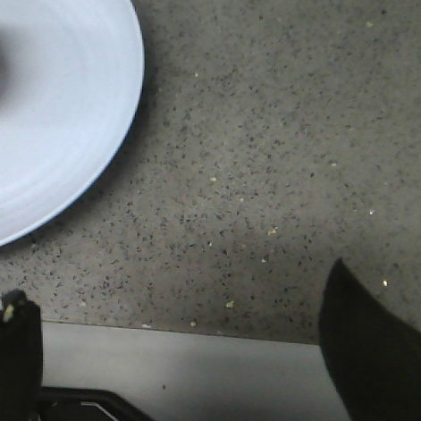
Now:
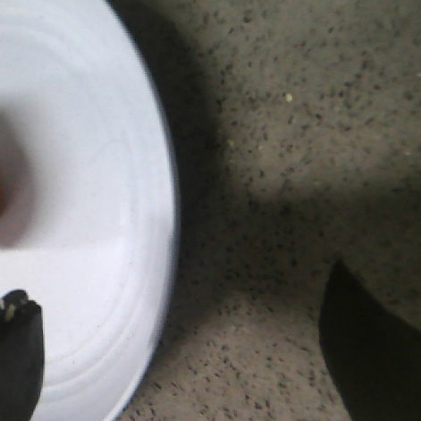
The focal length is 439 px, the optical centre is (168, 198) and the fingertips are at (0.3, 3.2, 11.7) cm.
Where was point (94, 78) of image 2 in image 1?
[80, 32]
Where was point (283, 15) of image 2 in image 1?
[199, 39]
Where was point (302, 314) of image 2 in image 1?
[182, 187]
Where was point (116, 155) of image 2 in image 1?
[84, 77]
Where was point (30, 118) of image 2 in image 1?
[19, 41]
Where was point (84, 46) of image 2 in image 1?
[81, 11]
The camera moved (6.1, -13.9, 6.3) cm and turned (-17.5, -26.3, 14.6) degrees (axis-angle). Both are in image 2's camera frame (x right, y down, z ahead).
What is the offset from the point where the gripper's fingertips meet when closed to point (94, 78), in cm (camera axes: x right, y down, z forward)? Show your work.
In image 1: (80, 32)
Lens distortion: small
Without the rotation = (80, 32) rotated by (17.5, 26.3, -14.6) degrees = (221, -138)
Disparity in y = -138 - 78 = -216 px
Pixels from centre = -138 - 198 = -336 px
Depth = (focal length * move down - pixels from centre * move ahead) / disparity = (439 * (-13.9) - (-336) * 6.3) / (-216) = (-6102.1 - (-2116.8)) / (-216) = -3985.3 / (-216) = 18.5 cm
Right of the camera = (x - centre x) * depth / focal length = (94 - 168) * 18.5 / 439 = -3.1 cm
Down from the camera = (y - centre y) * depth / focal length = (78 - 198) * 18.5 / 439 = -5.1 cm
Offset = (right, down, depth) - fingertips = (-3.1, -5.1, 18.5) - (0.3, 3.2, 11.7) = (-3.4, -8.3, 6.8) cm
Between the fingers? no
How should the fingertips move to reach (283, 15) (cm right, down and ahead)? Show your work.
In image 1: (199, 39)
Lens distortion: small
Without the rotation = (199, 39) rotated by (17.5, 26.3, -14.6) degrees = (373, -214)
Disparity in y = -214 - 15 = -229 px
Pixels from centre = -214 - 198 = -412 px
Depth = (focal length * move down - pixels from centre * move ahead) / disparity = (439 * (-13.9) - (-412) * 6.3) / (-229) = (-6102.1 - (-2595.6)) / (-229) = -3506.5 / (-229) = 15.3 cm
Right of the camera = (x - centre x) * depth / focal length = (283 - 168) * 15.3 / 439 = 4.0 cm
Down from the camera = (y - centre y) * depth / focal length = (15 - 198) * 15.3 / 439 = -6.4 cm
Offset = (right, down, depth) - fingertips = (4.0, -6.4, 15.3) - (0.3, 3.2, 11.7) = (3.7, -9.6, 3.6) cm
Between the fingers? no
